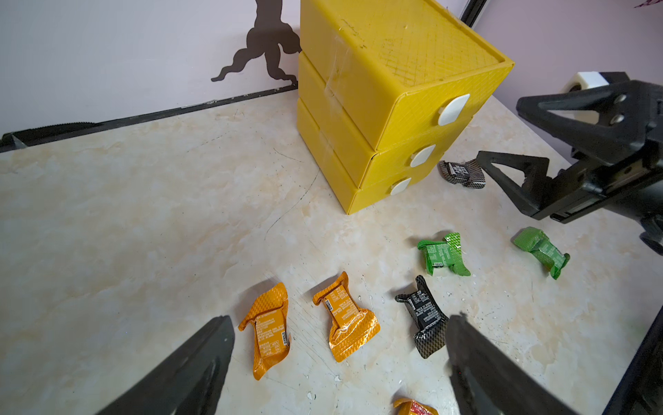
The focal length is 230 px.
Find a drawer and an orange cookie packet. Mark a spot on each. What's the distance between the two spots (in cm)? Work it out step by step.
Drawer: pixel (399, 61), depth ≈ 23.5 cm
Orange cookie packet: pixel (355, 326), depth ≈ 30.3 cm
Gap across the image ≈ 28.9 cm
Depth gap = 30.3 − 23.5 = 6.8 cm
Distance = √(gap across the image² + depth gap²) = √(28.9² + 6.8²) = 29.7 cm
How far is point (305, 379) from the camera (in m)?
0.276
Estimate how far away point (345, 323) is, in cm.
29.8
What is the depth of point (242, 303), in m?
0.303
